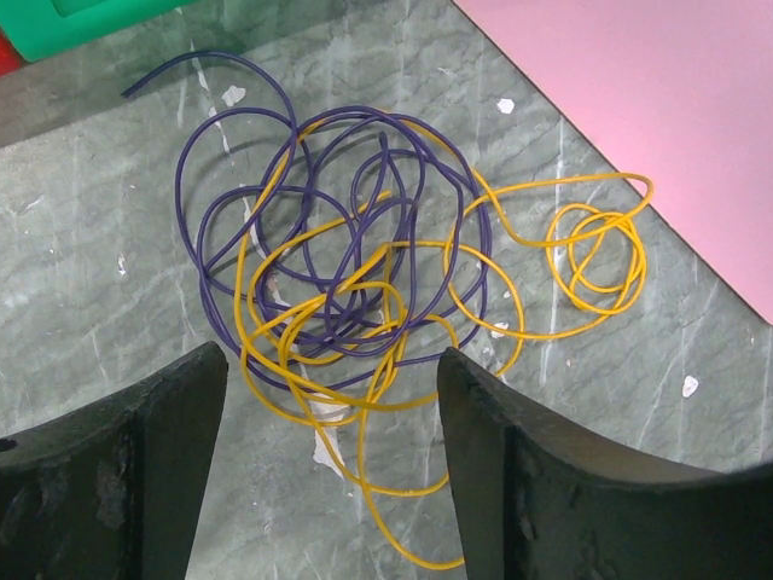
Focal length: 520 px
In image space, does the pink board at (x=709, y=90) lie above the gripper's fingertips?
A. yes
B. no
A
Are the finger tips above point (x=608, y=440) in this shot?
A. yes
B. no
A
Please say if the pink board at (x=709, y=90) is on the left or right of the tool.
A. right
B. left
A
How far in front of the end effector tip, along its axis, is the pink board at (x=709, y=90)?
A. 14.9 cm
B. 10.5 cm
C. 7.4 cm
A
